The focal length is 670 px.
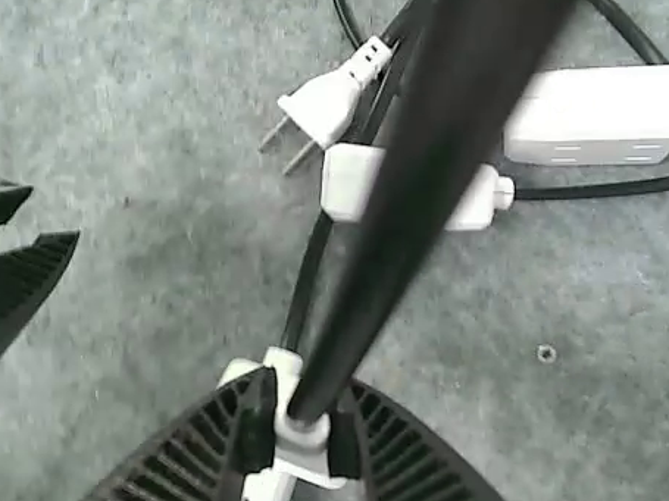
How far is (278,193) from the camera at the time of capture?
9.19 inches

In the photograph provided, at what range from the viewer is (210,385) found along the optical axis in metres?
0.21

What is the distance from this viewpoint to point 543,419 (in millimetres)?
204

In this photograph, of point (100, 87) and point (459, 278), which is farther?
point (100, 87)

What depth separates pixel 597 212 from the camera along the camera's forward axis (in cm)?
21.7

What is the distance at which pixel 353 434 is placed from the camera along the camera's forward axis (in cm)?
11.3

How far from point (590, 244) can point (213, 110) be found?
0.14 m

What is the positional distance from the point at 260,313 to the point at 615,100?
0.12 meters

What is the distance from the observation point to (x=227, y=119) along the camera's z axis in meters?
0.24

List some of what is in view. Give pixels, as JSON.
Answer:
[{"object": "thick black cord", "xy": [430, 169]}]

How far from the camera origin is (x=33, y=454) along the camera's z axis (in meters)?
0.21

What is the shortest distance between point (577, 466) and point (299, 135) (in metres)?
0.14

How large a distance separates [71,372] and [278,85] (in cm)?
12.3

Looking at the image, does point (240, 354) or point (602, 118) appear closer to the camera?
point (602, 118)

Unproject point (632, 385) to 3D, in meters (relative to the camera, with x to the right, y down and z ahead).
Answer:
(0.091, 0.041, 0.203)

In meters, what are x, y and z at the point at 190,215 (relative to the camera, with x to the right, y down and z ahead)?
(-0.051, -0.012, 0.235)

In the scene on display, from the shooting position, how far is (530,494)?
0.652 ft

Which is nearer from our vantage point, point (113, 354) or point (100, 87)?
point (113, 354)
